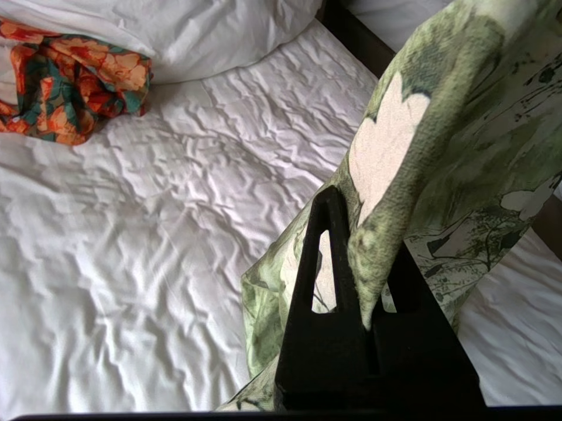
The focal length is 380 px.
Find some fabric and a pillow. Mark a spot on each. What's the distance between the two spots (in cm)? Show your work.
Fabric: pixel (33, 82), depth ≈ 67.1 cm
Pillow: pixel (202, 37), depth ≈ 83.2 cm
Difference in the image plane ≈ 30.4 cm
Depth difference = 83.2 - 67.1 = 16.1 cm
Straight-line distance = √(difference in the image plane² + depth difference²) = √(30.4² + 16.1²) = 34.4 cm
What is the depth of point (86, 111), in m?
0.71
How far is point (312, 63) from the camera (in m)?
1.02
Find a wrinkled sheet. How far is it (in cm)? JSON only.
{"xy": [103, 235], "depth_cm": 61.3}
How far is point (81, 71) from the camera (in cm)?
70.2
